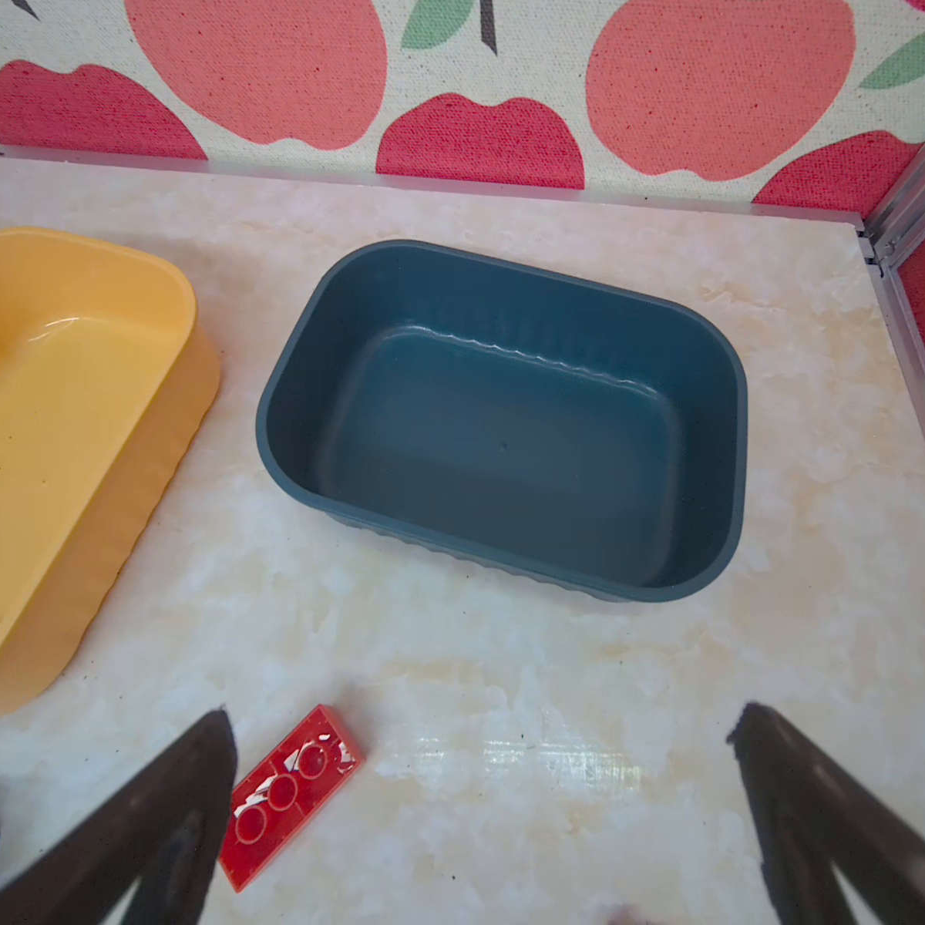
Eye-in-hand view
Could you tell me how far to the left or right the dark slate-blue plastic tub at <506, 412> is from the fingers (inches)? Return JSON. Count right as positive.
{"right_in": 0.7}
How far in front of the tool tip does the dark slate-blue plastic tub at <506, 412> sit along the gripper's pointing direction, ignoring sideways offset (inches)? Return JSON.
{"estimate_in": 9.6}
